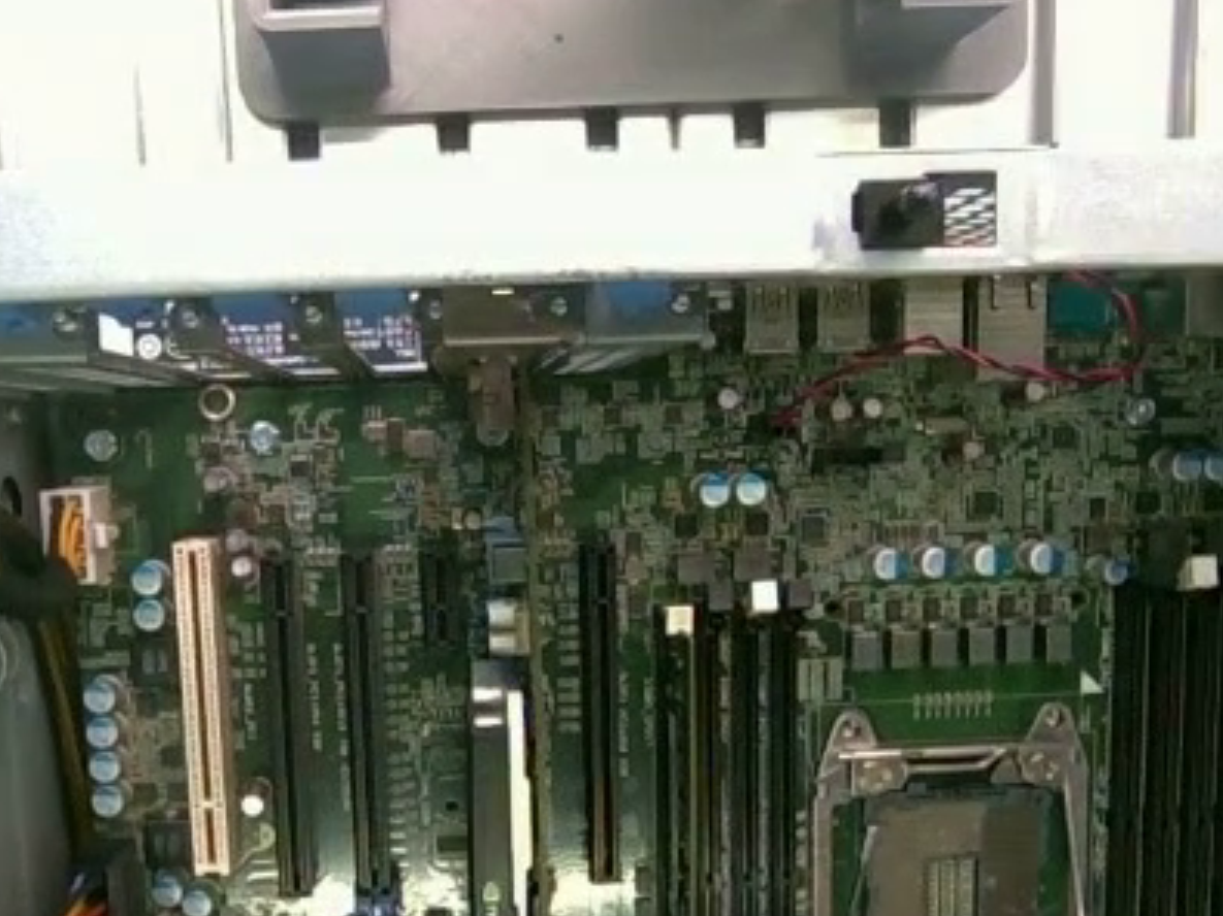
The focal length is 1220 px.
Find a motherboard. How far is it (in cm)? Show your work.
Location: (701, 694)
Endpoints: (93, 807), (1186, 778)
Size in the image = √((1186 - 93)² + (807 - 778)²) = 1093 px
Actual size ≈ 29.2 cm
Depth = focal length × actual size / size in the image = 1220 × 29.2 / 1093 = 32.6 cm
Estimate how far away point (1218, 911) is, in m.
0.334
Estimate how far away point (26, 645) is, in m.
0.305
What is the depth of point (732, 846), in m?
0.328
